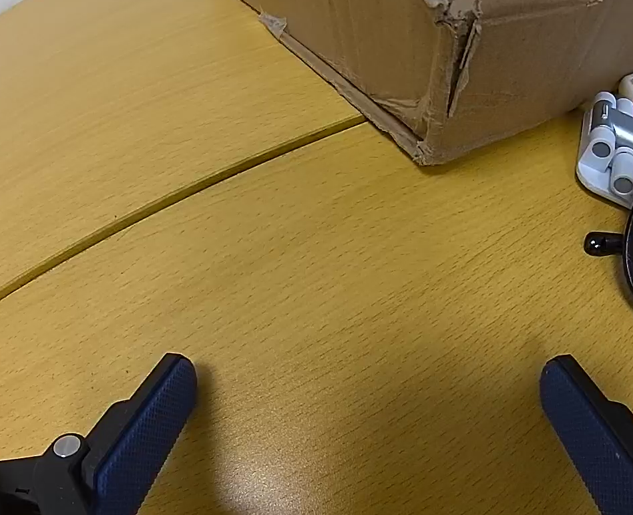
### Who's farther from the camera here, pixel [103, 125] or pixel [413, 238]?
I think pixel [103, 125].

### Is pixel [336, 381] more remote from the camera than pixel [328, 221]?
Nope

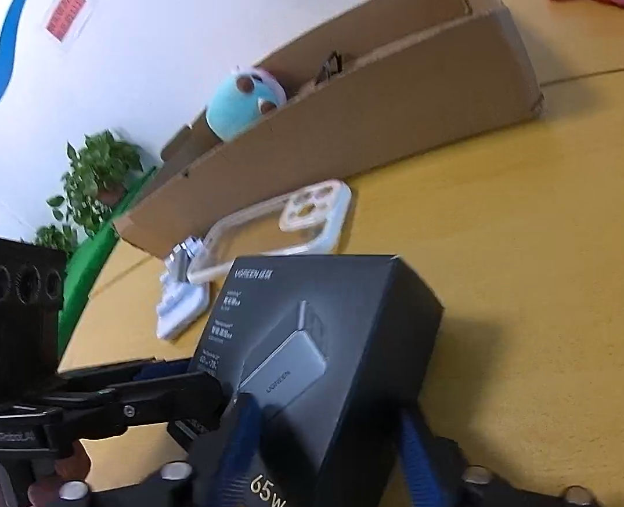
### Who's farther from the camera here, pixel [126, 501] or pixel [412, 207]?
I think pixel [412, 207].

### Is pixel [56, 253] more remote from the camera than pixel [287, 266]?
Yep

